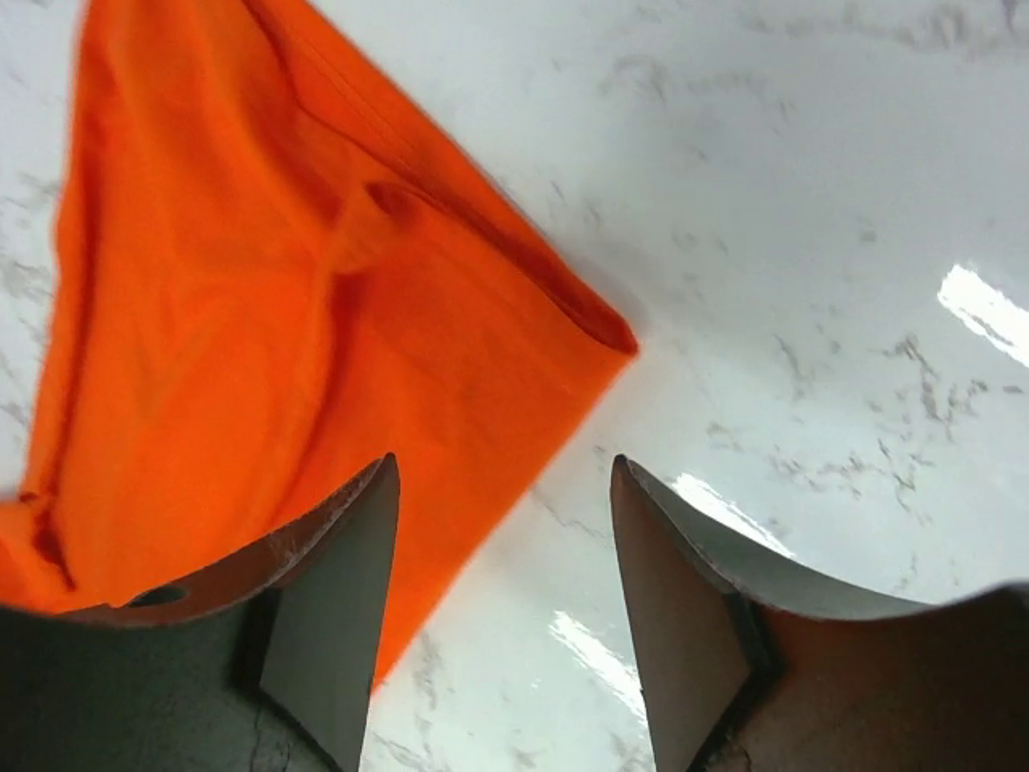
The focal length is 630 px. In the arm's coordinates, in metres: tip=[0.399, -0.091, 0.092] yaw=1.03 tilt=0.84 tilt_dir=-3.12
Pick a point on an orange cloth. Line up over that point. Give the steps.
Orange cloth: pixel (301, 293)
Where the gripper would land: (613, 416)
Offset right in the picture ≈ -0.134 m
Offset up in the picture ≈ 0.039 m
Picture right, in the arm's axes = (cos(yaw), sin(yaw)) = (cos(1.03), sin(1.03)) = (0.515, 0.857)
Picture up, in the arm's axes = (-sin(yaw), cos(yaw)) = (-0.857, 0.515)
Move = offset right × picture right + offset up × picture up = -0.134 × (0.515, 0.857) + 0.039 × (-0.857, 0.515) = (-0.102, -0.095) m
New position = tip + move = (0.399, -0.091) + (-0.102, -0.095) = (0.297, -0.186) m
Length of the move = √((-0.102)² + (-0.095)²) = 0.139 m
Lined up already (within 0.02 m)? 0.139 ≥ 0.02, so no
